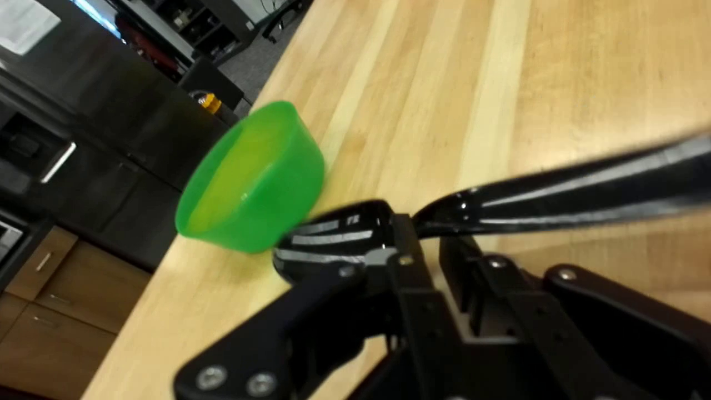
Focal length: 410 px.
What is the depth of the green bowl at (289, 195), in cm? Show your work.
Real size ≈ 10.4 cm
Edges: (195, 238), (310, 135)
Size in pixels = sqrt((310 - 195)^2 + (238 - 135)^2) = 154 px
Distance = focal length * real size / size in pixels = 410 * 10.4 / 154 = 27.7 cm
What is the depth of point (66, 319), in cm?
199.7
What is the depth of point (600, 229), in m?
0.15
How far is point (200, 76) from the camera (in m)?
2.98
